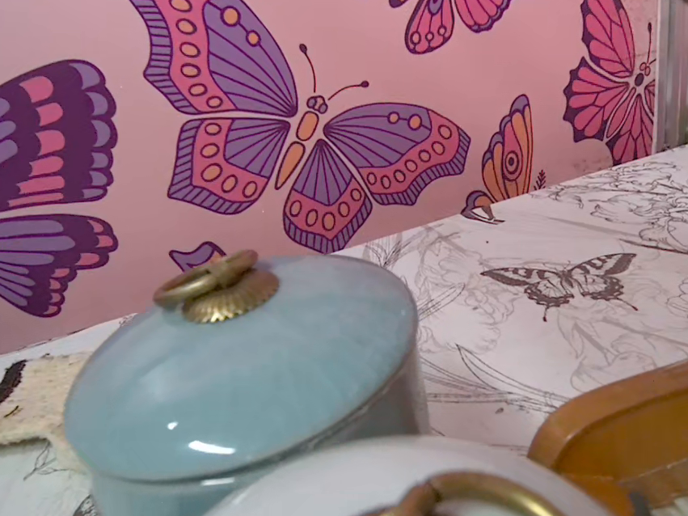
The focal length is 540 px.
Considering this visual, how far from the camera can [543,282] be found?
0.995 feet

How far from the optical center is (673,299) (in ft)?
0.86

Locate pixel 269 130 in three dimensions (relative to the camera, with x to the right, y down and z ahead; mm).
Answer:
(-57, -96, 448)

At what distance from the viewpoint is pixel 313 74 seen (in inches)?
17.54

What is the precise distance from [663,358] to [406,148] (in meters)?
0.31

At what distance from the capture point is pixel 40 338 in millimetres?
445

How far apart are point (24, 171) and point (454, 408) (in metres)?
0.34

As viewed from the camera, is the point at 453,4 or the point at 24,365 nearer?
the point at 24,365

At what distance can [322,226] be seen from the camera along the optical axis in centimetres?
48.5

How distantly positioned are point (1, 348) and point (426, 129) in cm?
37.5

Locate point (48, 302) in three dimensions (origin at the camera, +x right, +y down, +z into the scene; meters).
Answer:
(-0.219, 0.031, 0.438)

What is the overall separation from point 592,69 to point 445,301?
35.8 cm

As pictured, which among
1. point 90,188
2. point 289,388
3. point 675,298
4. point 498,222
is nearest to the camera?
point 289,388

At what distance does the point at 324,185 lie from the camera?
1.557 ft

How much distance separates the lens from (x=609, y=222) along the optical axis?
35.8cm

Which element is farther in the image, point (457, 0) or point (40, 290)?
point (457, 0)

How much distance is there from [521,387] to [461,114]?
0.32 meters

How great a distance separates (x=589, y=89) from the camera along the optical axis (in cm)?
53.4

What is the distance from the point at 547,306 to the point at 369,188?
0.784 ft

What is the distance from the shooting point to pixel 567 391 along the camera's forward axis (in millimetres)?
220

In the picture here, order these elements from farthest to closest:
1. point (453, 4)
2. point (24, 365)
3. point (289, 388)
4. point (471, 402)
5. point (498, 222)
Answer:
point (453, 4), point (498, 222), point (24, 365), point (471, 402), point (289, 388)

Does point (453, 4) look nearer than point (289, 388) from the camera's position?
No

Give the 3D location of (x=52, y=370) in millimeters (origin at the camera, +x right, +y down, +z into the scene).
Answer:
(-150, 54, 305)
